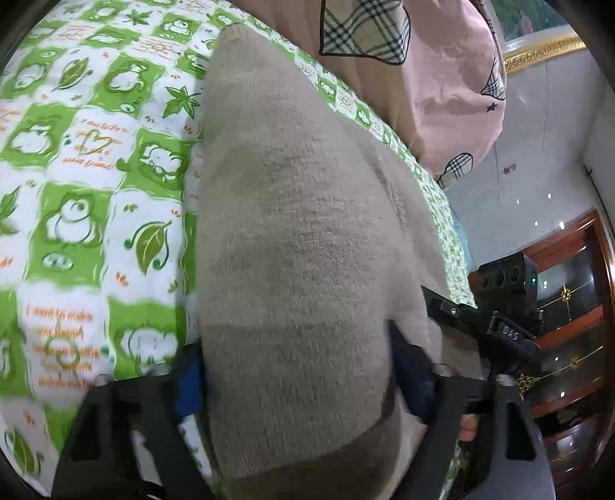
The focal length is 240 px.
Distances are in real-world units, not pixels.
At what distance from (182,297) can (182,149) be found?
77 mm

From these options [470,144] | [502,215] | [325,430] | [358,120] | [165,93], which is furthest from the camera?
[502,215]

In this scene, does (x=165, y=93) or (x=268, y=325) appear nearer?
(x=268, y=325)

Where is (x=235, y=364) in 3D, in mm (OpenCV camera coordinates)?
(-23, 37, 73)

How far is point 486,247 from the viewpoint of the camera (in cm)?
159.1

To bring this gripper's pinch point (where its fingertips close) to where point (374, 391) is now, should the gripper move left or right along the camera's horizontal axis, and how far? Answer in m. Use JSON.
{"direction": "right", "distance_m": 0.027}

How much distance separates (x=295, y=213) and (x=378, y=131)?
359 mm

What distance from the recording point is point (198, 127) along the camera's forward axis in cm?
11.5

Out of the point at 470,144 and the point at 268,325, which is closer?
the point at 268,325

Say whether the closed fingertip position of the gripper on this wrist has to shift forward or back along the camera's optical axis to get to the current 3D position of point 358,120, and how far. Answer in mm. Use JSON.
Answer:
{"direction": "forward", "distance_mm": 175}

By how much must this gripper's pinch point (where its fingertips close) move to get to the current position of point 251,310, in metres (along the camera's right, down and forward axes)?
(-0.017, -0.017, -0.052)

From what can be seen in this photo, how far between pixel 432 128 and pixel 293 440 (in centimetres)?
63.7

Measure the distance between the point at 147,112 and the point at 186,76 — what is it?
0.160 ft

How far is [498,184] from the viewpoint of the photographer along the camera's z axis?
3.677 ft

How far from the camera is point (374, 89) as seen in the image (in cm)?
33.4

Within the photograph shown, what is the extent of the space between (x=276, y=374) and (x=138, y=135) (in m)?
0.124

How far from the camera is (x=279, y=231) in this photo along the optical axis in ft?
0.283

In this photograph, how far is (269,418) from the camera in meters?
0.065

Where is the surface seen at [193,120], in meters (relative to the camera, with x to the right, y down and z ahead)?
(-0.064, -0.082, 0.113)

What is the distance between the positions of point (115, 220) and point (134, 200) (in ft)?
0.044

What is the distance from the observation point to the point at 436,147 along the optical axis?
20.66 inches

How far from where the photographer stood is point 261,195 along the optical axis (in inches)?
3.61

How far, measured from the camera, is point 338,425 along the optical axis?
66 mm

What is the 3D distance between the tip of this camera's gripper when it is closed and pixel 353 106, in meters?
0.332

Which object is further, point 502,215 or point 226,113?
point 502,215

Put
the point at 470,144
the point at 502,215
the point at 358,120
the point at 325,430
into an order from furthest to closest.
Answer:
1. the point at 502,215
2. the point at 470,144
3. the point at 358,120
4. the point at 325,430

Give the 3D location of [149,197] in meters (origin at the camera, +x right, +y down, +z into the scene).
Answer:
(-0.069, -0.027, 0.088)
